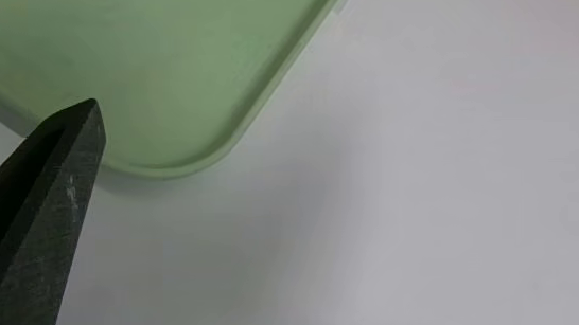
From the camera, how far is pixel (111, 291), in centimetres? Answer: 21.6
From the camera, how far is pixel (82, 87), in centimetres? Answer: 23.1
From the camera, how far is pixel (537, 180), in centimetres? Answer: 27.9
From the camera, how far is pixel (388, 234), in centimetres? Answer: 25.2
